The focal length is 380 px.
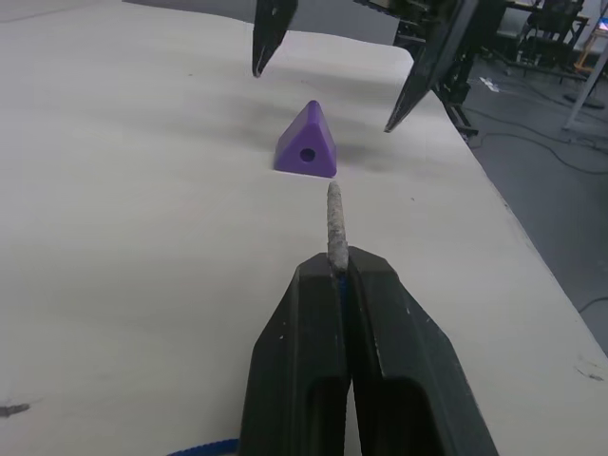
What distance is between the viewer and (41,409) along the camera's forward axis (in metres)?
0.086

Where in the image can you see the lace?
[332,223]

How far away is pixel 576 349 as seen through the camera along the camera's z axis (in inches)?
4.85

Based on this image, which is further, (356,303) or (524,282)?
(524,282)

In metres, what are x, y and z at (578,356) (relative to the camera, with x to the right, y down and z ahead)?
(0.090, 0.043, 0.121)

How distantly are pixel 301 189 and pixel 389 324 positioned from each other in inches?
4.70

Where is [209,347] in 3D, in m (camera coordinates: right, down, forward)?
(-0.026, 0.033, 0.103)

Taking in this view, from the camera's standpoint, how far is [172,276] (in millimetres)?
122

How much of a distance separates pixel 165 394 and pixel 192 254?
5.2 centimetres

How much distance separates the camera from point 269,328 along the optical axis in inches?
2.76

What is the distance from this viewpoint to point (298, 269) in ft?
0.267

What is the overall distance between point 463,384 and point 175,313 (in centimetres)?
8.2

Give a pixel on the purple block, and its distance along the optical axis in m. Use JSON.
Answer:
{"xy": [306, 142], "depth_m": 0.180}

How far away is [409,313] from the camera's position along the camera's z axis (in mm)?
68

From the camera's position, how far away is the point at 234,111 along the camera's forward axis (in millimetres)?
243

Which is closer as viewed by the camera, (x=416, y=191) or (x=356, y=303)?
(x=356, y=303)

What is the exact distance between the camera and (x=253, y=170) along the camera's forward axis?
0.610 feet

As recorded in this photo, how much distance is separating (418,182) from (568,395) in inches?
4.71

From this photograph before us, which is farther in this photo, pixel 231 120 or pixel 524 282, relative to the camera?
pixel 231 120
